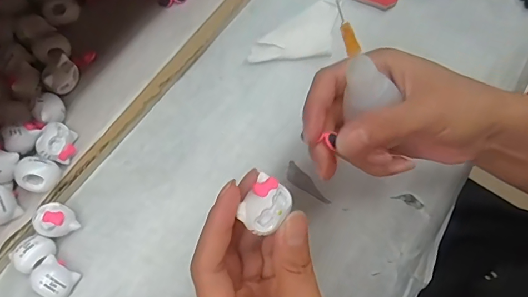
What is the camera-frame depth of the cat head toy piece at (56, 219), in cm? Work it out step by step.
Edge pixels: (32, 223), (80, 224)
Actual size across the line of sight: about 3.1 cm
Size in pixels = sqrt((80 - 32)^2 + (224 - 223)^2) = 48 px
Focal length: about 430 px
Distance = focal length * actual size / size in pixels = 430 * 3.1 / 48 = 27.8 cm
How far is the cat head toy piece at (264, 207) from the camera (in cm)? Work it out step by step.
Edge pixels: (278, 180), (247, 229)
Actual size across the line of sight: about 2.6 cm
Size in pixels = sqrt((278 - 247)^2 + (229 - 180)^2) = 58 px
Distance = focal length * actual size / size in pixels = 430 * 2.6 / 58 = 19.3 cm
